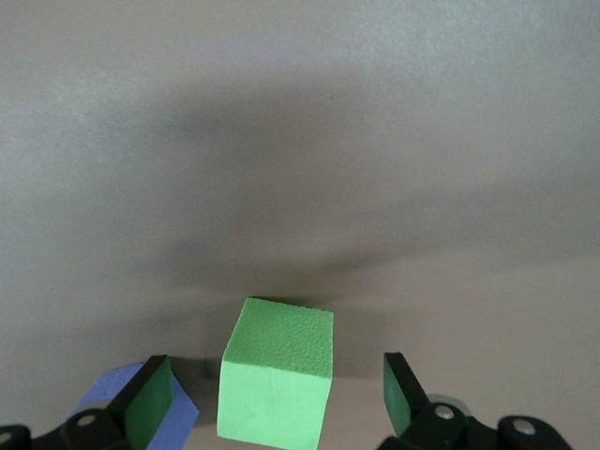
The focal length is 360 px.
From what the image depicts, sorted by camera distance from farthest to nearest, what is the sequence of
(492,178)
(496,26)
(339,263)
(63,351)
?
1. (63,351)
2. (339,263)
3. (492,178)
4. (496,26)

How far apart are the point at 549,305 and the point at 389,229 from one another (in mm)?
116

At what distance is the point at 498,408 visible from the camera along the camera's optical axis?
0.869ft

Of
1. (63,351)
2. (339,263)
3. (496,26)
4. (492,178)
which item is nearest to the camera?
(496,26)

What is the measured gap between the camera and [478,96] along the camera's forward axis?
18.4 cm

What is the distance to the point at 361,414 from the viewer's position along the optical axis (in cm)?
27.9

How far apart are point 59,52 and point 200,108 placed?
80 mm

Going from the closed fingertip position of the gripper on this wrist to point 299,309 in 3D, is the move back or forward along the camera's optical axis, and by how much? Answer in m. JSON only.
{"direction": "forward", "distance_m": 0.077}

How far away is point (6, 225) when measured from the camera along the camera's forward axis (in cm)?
24.0

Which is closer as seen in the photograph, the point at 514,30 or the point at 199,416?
the point at 514,30

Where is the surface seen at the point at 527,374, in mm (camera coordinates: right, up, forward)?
(157, -103, 251)

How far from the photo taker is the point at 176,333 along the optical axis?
263 mm

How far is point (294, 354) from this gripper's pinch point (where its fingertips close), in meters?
0.043

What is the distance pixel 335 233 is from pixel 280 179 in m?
0.047

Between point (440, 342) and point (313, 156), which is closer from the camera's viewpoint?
point (313, 156)

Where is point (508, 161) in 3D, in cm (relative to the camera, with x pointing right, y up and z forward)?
(11.2, 3.5, 19.6)

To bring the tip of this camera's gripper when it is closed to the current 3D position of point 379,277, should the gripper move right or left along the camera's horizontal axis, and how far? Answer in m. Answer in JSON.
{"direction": "right", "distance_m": 0.060}

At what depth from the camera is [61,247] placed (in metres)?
0.243

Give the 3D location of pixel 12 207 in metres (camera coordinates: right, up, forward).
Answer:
(-0.189, 0.012, 0.234)

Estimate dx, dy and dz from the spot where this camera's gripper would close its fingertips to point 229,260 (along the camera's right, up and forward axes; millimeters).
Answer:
(-37, 38, 71)

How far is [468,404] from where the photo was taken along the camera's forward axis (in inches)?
10.48

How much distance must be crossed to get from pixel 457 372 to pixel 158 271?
21.9 cm

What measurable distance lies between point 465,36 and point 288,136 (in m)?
0.100

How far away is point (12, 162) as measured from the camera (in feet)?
0.727

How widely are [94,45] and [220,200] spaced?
10.5 centimetres

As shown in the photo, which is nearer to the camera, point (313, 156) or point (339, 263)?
point (313, 156)

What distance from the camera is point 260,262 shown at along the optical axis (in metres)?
0.234
